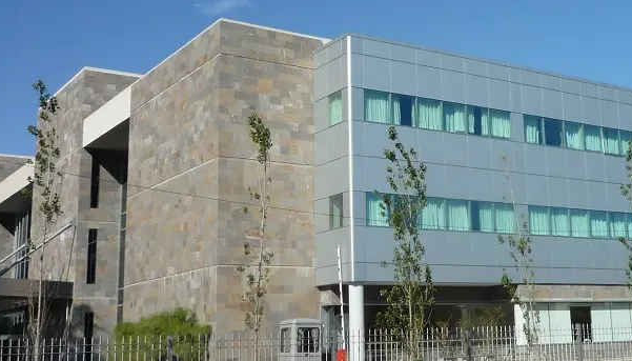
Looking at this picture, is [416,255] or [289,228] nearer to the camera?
[416,255]

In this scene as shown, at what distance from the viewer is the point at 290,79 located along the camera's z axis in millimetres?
36036

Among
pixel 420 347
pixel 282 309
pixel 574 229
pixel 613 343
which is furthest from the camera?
pixel 574 229

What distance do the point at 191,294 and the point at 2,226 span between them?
33.9m

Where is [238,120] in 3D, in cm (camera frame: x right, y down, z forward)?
(-330, -254, 3445)

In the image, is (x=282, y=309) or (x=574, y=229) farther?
(x=574, y=229)

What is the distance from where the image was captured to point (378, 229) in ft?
111

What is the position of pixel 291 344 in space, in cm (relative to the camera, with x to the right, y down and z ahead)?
(-57, 388, 1916)

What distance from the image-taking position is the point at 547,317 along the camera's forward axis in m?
37.3

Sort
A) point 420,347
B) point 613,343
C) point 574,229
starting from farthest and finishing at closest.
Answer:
point 574,229 → point 613,343 → point 420,347

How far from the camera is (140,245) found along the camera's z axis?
40.3 metres

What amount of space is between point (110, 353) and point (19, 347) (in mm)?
2951

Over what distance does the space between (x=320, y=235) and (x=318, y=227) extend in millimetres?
387

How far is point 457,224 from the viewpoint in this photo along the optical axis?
36119 millimetres

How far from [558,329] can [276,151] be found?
15028 mm

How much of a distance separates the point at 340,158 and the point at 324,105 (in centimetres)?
279

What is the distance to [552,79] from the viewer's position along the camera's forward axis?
1594 inches

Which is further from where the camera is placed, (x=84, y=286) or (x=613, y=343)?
(x=84, y=286)

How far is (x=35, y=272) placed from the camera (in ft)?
58.3

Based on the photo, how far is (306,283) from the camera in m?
34.7

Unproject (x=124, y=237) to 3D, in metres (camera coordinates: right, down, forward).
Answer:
(-10.38, 3.08, 43.83)

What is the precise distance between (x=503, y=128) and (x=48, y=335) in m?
26.7

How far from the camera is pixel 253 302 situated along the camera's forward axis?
16.4 meters
